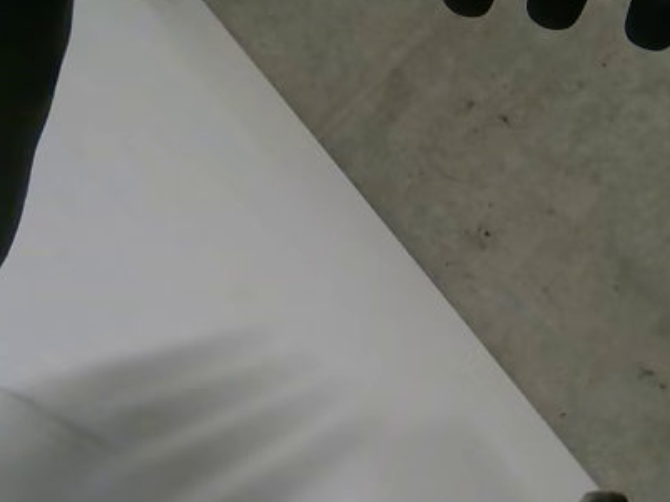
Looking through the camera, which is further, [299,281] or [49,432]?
[299,281]

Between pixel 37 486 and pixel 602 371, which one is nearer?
pixel 37 486

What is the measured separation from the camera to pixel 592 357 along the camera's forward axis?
63.3 cm

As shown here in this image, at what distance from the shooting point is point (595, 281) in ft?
2.066

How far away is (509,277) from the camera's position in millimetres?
667

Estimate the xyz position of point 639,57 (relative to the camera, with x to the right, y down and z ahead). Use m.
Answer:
(0.285, -0.181, 0.606)

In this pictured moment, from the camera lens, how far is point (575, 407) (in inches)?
25.28

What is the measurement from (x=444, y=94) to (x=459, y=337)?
0.839ft

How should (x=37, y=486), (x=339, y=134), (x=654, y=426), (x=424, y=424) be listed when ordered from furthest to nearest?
(x=339, y=134) → (x=654, y=426) → (x=424, y=424) → (x=37, y=486)

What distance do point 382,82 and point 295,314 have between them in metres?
0.385

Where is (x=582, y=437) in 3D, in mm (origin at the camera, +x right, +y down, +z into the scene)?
(244, 184, 640)

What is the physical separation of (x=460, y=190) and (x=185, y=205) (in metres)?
0.355

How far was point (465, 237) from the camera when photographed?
0.686 m

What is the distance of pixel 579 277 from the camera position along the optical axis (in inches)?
25.07

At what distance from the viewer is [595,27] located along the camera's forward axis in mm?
623

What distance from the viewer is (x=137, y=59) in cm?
52.0

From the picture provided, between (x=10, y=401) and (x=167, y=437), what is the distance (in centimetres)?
6.4

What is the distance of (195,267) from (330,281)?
0.485ft

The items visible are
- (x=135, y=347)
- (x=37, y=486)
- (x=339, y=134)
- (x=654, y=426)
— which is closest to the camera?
(x=37, y=486)

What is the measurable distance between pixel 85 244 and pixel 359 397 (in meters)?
0.186

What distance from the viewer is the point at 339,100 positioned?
2.445ft

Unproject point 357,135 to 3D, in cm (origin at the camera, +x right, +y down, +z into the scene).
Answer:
(2.5, -12.9, 73.6)

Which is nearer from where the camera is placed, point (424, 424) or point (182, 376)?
point (182, 376)
